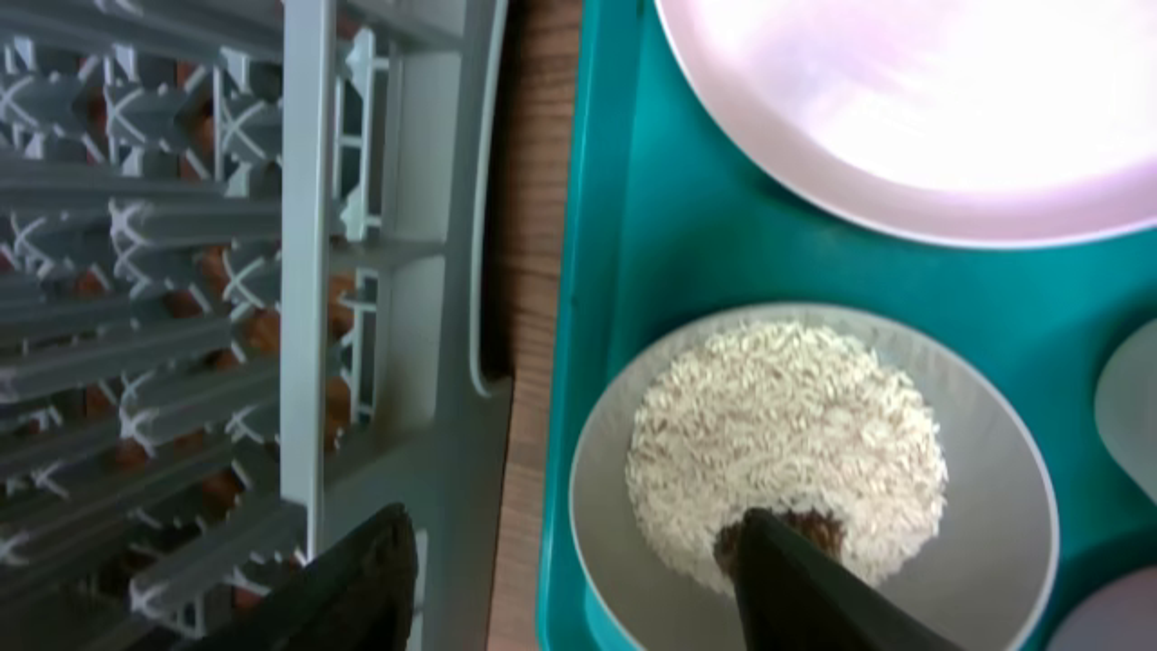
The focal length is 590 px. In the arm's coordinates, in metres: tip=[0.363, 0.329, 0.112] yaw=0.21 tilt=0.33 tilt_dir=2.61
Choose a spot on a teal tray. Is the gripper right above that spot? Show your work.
Teal tray: at (696, 241)
Going straight down, the gripper lands at: (648, 375)
Error right in the picture ≈ 0.012 m
Error up in the picture ≈ 0.041 m
Picture right, in the arm's axes = (cos(yaw), sin(yaw)) = (cos(0.21), sin(0.21)) = (0.978, 0.208)
Picture up, in the arm's axes = (-sin(yaw), cos(yaw)) = (-0.208, 0.978)
Move = error right · picture right + error up · picture up = 0.012 · (0.978, 0.208) + 0.041 · (-0.208, 0.978) = (0.003, 0.043) m
Goal = tip + move = (0.363, 0.329) + (0.003, 0.043) = (0.366, 0.372) m
Distance to move = √(0.003² + 0.043²) = 0.043 m
Lined up (within 0.02 m)? 0.043 ≥ 0.02, so no
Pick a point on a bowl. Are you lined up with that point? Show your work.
Bowl: at (973, 584)
Going straight down, the gripper lands at: (648, 375)
Error right in the picture ≈ 0.090 m
Error up in the picture ≈ -0.046 m
Picture right, in the arm's axes = (cos(yaw), sin(yaw)) = (cos(0.21), sin(0.21)) = (0.978, 0.208)
Picture up, in the arm's axes = (-sin(yaw), cos(yaw)) = (-0.208, 0.978)
Move = error right · picture right + error up · picture up = 0.090 · (0.978, 0.208) + (-0.046) · (-0.208, 0.978) = (0.098, -0.026) m
Goal = tip + move = (0.363, 0.329) + (0.098, -0.026) = (0.461, 0.303) m
Distance to move = √(0.098² + (-0.026)²) = 0.101 m
Lined up (within 0.02 m)? 0.101 ≥ 0.02, so no
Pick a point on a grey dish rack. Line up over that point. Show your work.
Grey dish rack: at (246, 136)
Going straight down, the gripper lands at: (648, 375)
Error right in the picture ≈ -0.139 m
Error up in the picture ≈ 0.075 m
Picture right, in the arm's axes = (cos(yaw), sin(yaw)) = (cos(0.21), sin(0.21)) = (0.978, 0.208)
Picture up, in the arm's axes = (-sin(yaw), cos(yaw)) = (-0.208, 0.978)
Move = error right · picture right + error up · picture up = -0.139 · (0.978, 0.208) + 0.075 · (-0.208, 0.978) = (-0.152, 0.044) m
Goal = tip + move = (0.363, 0.329) + (-0.152, 0.044) = (0.211, 0.373) m
Distance to move = √((-0.152)² + 0.044²) = 0.158 m
Lined up before the move (within 0.02 m)? 0.158 ≥ 0.02, so no
